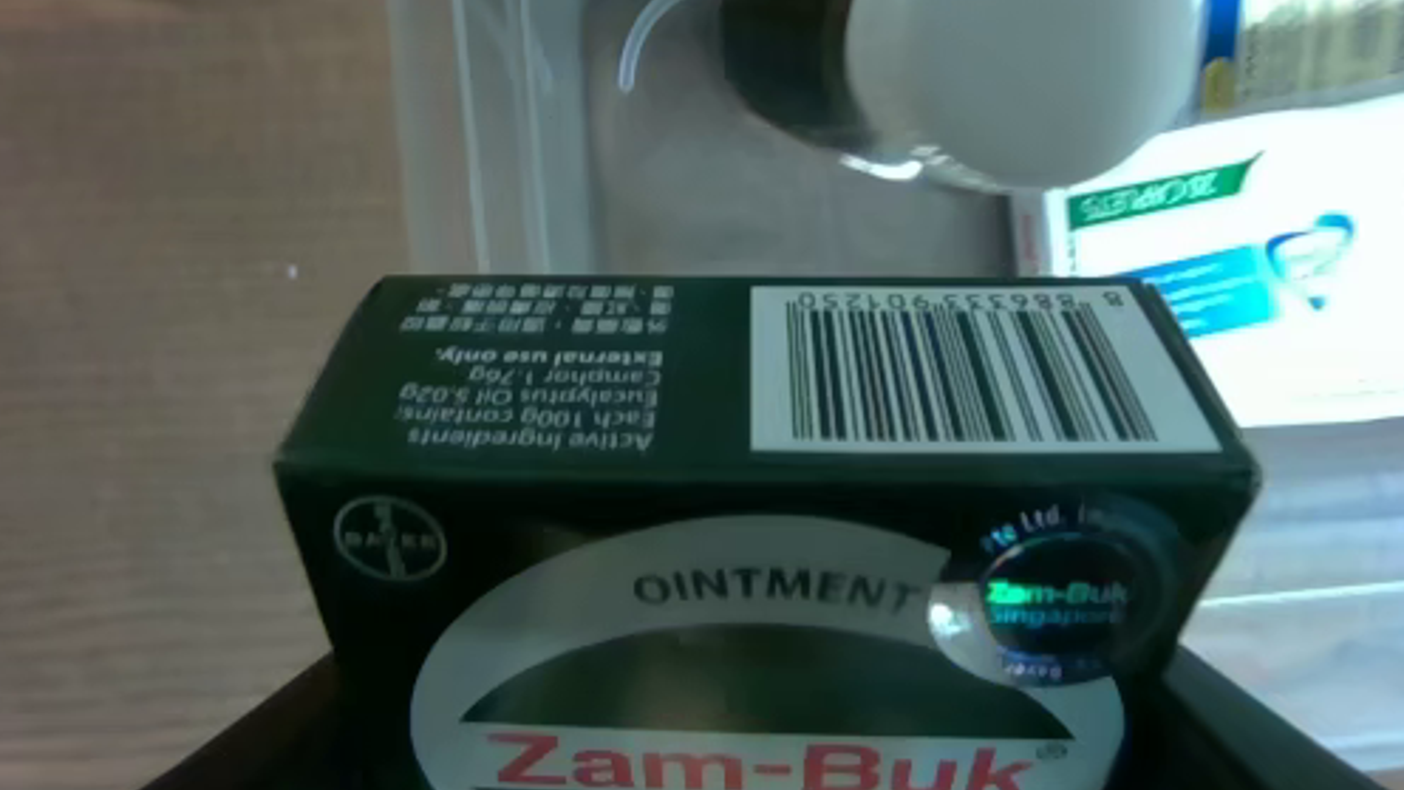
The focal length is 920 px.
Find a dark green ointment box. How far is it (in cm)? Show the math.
Position in the image: (760, 539)
Edge pixels: (301, 552), (1221, 552)
Size in the image = 1221 - 301 = 920 px
True size ~ 6.6 cm
Distance from the camera = focal length * true size / size in the image = 920 * 6.6 / 920 = 6.6 cm
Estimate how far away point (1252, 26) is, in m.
0.16
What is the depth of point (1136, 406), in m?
0.07
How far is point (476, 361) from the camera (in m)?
0.07
